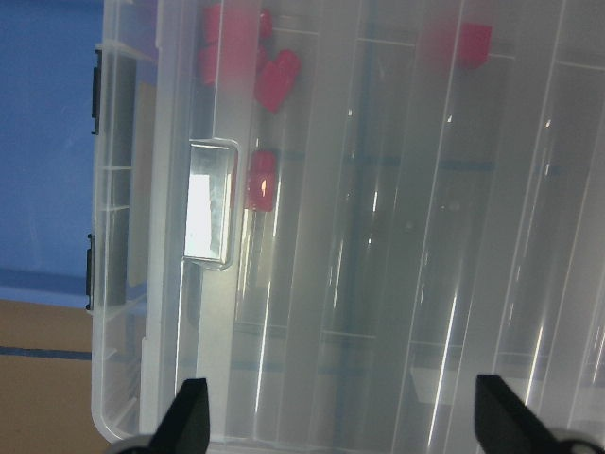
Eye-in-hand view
Query: How far is the spot at pixel <42, 43> from me, looking through this camera (cm)? Answer in JSON.
Result: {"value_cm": 42.9}
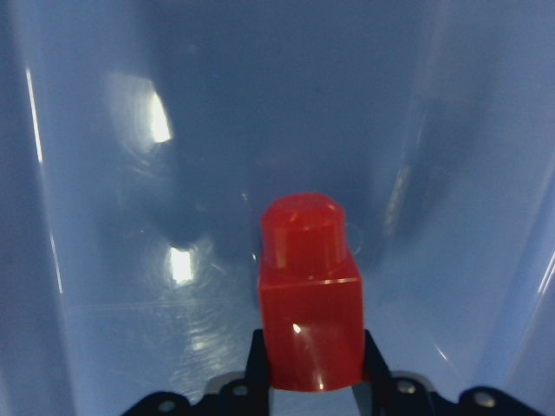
Query: How far is the tray floor @ <173, 130> from me, looking through this camera (cm)? Answer in JSON.
Result: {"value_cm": 13.4}
